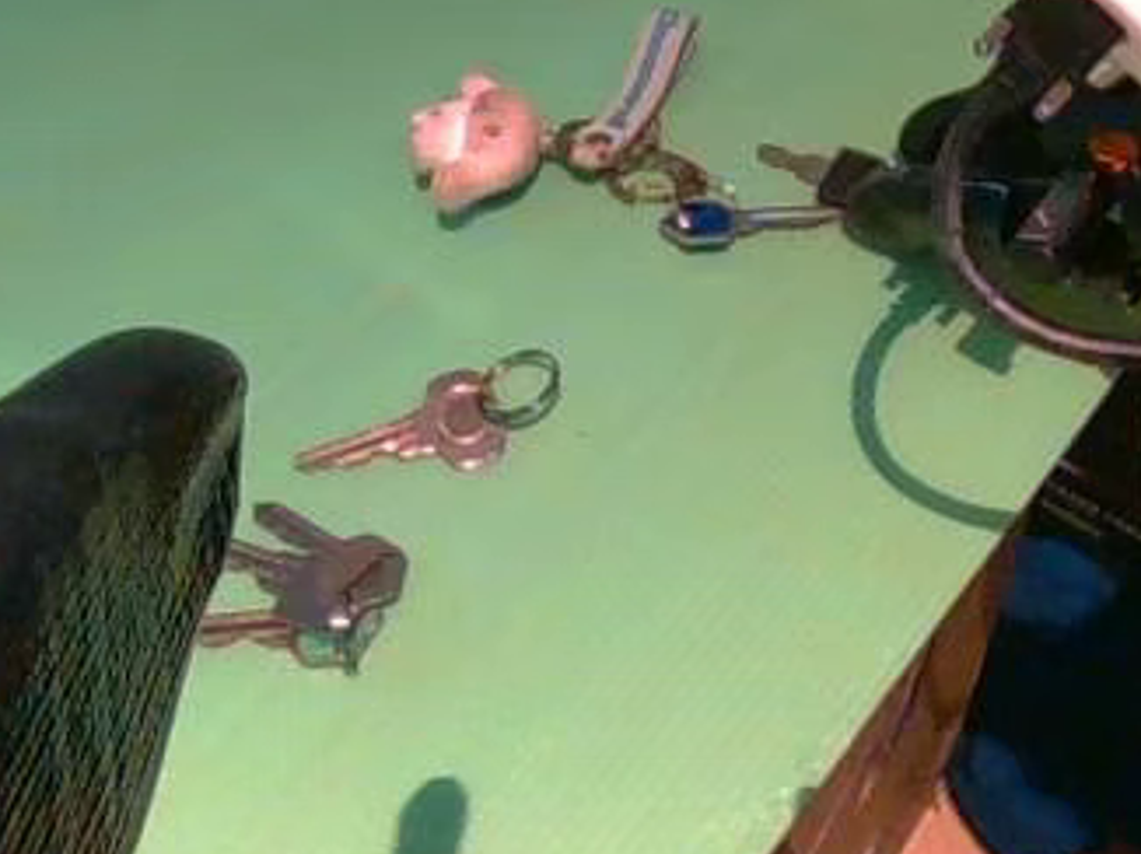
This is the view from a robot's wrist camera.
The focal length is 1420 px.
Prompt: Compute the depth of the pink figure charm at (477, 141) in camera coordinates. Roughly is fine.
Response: 40cm.

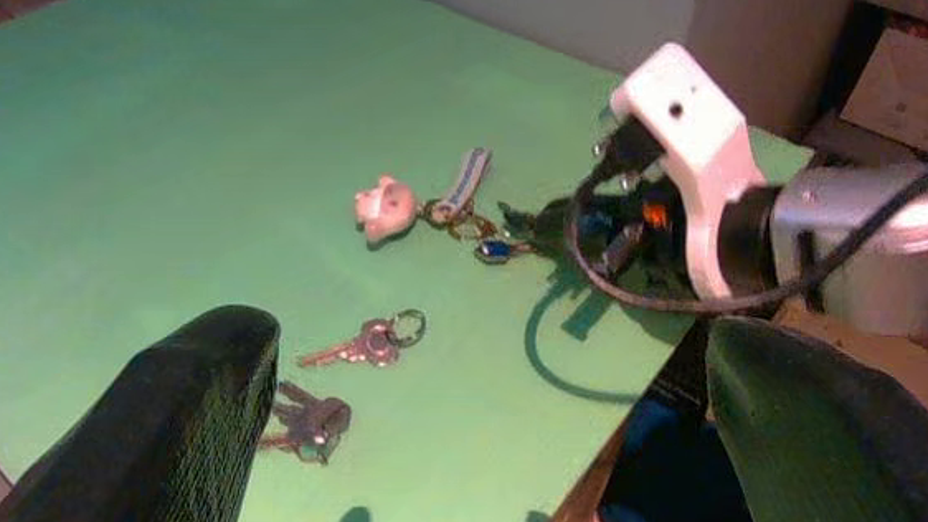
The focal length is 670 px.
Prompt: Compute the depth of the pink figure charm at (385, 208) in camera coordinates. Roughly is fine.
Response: 39cm.

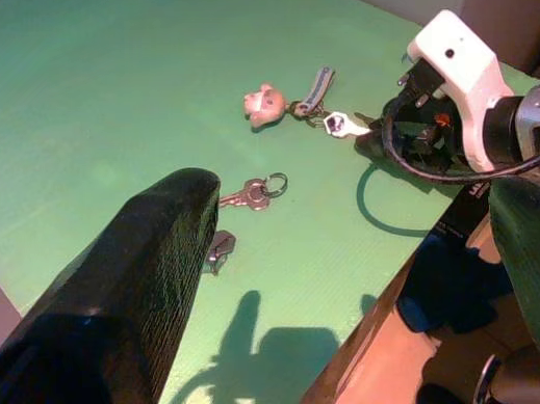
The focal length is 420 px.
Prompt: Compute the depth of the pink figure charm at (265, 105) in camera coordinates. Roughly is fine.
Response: 37cm.

